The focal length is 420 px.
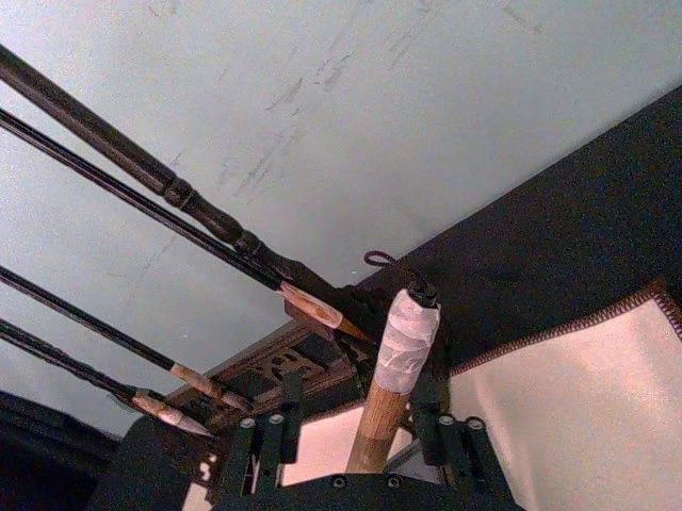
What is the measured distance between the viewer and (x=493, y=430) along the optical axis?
231 millimetres

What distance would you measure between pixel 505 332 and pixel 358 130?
18.9 cm

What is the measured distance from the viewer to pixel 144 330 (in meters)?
0.611

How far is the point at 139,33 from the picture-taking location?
30.9 centimetres

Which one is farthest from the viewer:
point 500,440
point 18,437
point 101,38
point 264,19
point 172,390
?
point 18,437

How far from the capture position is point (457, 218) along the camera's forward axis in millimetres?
382

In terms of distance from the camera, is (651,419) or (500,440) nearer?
(651,419)

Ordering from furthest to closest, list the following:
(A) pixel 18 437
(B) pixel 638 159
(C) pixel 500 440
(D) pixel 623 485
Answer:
1. (A) pixel 18 437
2. (B) pixel 638 159
3. (C) pixel 500 440
4. (D) pixel 623 485

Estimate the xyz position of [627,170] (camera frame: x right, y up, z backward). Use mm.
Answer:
(182, 54, -262)

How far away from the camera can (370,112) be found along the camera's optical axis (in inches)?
12.79

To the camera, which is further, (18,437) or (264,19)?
(18,437)

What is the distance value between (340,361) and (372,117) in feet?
0.612

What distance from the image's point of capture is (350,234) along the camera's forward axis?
0.417 m

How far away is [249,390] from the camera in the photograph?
1.076ft

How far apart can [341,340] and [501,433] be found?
0.101 meters

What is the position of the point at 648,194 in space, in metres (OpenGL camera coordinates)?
(0.180, 0.036, -0.241)

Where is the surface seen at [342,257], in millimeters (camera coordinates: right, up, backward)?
(4, -1, -440)

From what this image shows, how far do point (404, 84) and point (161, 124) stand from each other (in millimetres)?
209

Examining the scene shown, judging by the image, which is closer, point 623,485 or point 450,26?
point 623,485

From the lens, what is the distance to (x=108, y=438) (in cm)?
96.6

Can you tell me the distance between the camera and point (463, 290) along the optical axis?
319 mm

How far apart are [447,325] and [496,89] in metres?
0.173

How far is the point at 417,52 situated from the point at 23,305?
2.133 feet
